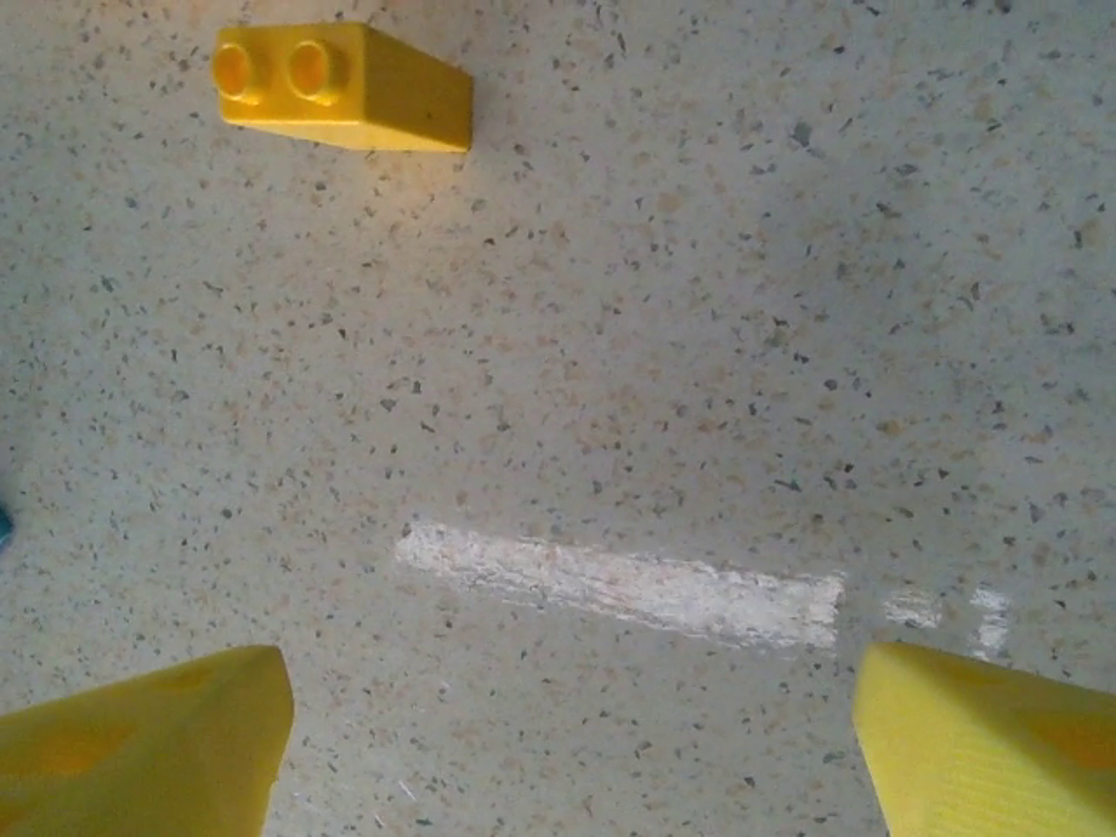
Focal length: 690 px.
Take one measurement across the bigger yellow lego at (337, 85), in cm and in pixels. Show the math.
True size ≈ 4.9 cm
Opposite edges: (214, 82), (471, 89)
Apparent size = √((471 - 214)² + (89 - 82)²) = 257 px
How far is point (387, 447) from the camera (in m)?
0.175
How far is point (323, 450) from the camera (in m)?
0.183
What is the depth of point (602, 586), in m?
0.164
